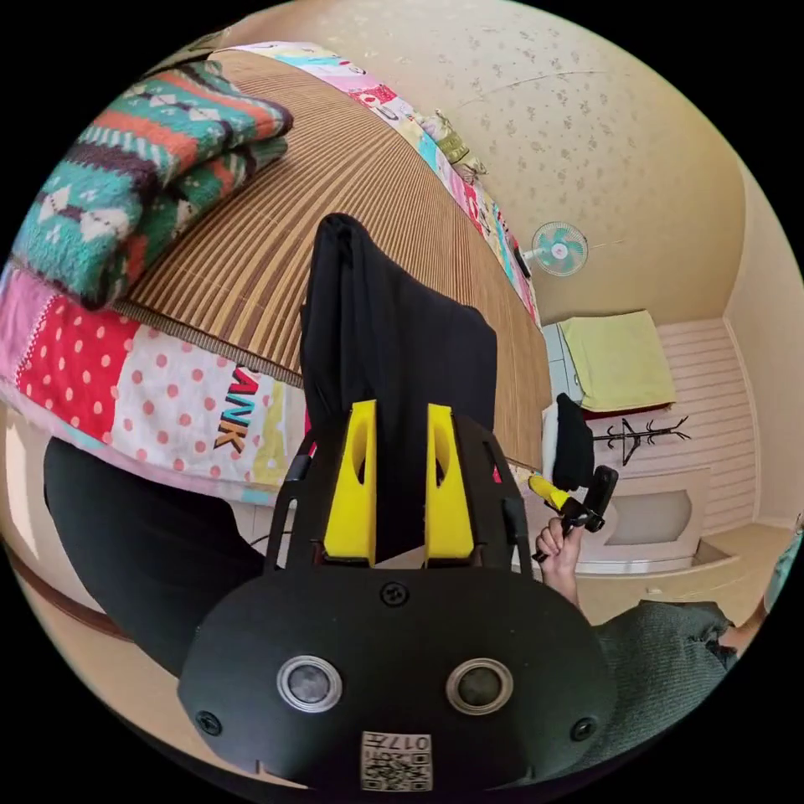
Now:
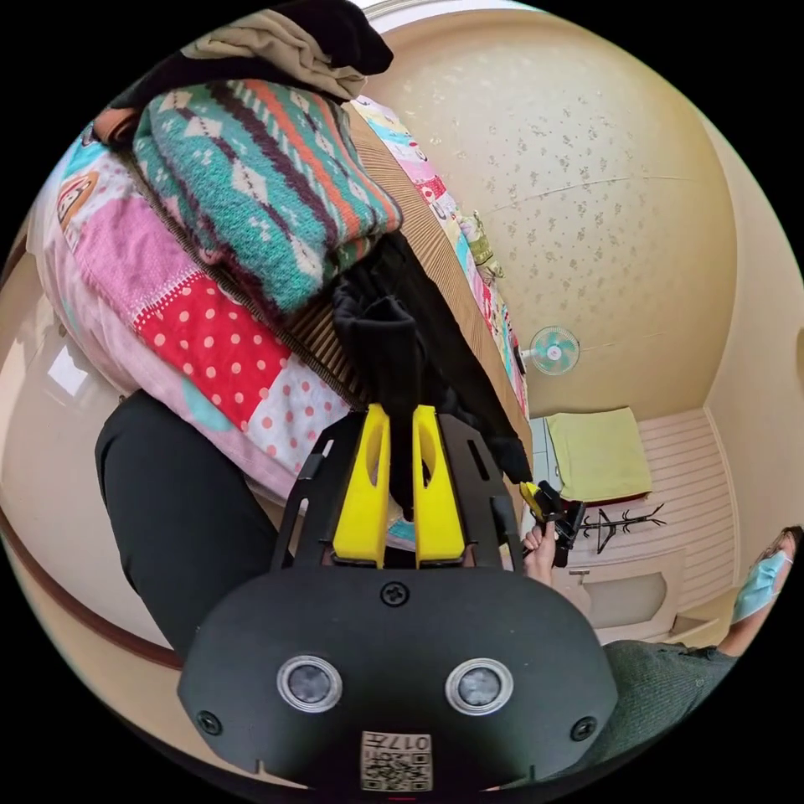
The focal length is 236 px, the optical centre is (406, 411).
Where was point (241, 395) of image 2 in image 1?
[99, 404]
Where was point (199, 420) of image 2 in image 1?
[86, 446]
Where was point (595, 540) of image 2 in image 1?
[619, 451]
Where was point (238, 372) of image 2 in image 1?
[89, 380]
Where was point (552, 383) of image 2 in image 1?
[561, 285]
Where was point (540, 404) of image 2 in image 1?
[551, 308]
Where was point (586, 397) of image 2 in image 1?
[600, 299]
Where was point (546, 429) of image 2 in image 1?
[561, 335]
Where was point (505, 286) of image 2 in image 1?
[491, 182]
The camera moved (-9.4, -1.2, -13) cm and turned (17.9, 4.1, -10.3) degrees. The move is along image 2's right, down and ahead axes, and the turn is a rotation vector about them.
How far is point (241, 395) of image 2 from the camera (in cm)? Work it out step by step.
In image 1: (99, 404)
Lens distortion: too large to triangulate
Depth by eye ≈ 19.8 cm
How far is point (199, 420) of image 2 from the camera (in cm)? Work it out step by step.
In image 1: (86, 446)
Lens distortion: too large to triangulate
Depth by eye ≈ 17.7 cm
